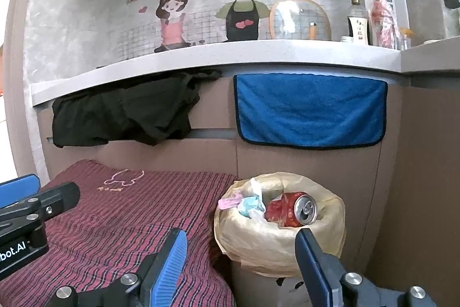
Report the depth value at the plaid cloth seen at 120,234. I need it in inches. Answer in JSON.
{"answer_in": 14.5}

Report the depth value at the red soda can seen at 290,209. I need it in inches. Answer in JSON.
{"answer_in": 15.1}

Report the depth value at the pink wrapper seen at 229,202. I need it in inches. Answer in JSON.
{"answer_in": 18.3}

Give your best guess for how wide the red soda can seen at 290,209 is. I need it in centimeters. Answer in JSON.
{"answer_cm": 6.2}

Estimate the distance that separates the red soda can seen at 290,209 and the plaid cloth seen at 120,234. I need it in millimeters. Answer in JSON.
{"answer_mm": 301}

